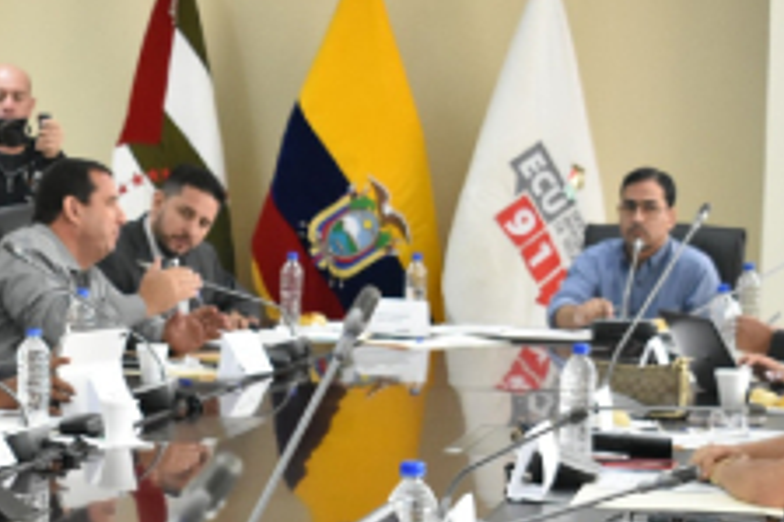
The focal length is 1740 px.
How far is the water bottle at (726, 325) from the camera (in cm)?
505.5
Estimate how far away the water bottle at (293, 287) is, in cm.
638.3
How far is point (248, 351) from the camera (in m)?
4.479
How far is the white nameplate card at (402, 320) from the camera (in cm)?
560.2
